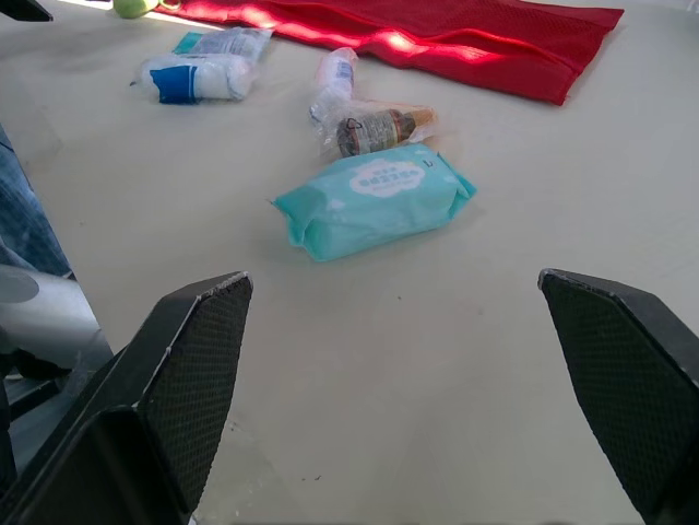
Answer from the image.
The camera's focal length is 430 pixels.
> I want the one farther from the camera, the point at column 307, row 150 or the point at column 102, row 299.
the point at column 307, row 150
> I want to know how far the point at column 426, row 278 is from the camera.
approximately 8.1 in
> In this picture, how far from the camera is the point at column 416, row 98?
approximately 12.7 in
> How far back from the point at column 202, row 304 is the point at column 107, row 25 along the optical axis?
approximately 16.0 in
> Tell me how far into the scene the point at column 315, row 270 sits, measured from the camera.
approximately 8.4 in
